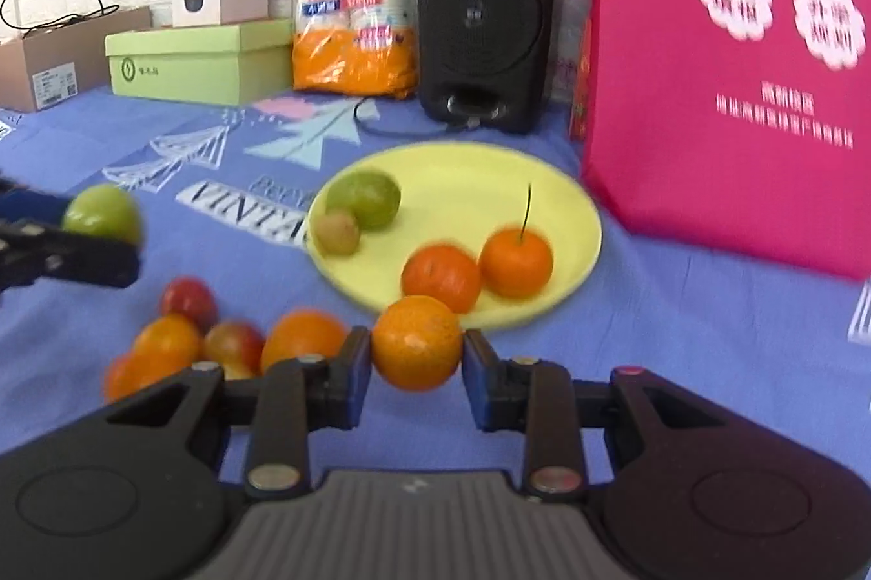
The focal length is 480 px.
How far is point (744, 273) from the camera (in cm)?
26.8
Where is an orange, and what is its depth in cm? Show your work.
Position in the image: (417, 352)
Edge pixels: (418, 295), (418, 391)
Size in pixels = 391 - 295 = 96 px
Actual size ~ 2.7 cm
Depth = focal length * actual size / size in pixels = 480 * 2.7 / 96 = 13.5 cm
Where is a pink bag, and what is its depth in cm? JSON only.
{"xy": [751, 22], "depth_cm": 26.8}
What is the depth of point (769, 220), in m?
0.267
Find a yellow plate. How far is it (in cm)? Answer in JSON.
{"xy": [461, 177], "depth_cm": 36.7}
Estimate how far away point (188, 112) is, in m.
0.513
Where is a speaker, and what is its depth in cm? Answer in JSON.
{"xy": [483, 9], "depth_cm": 39.7}
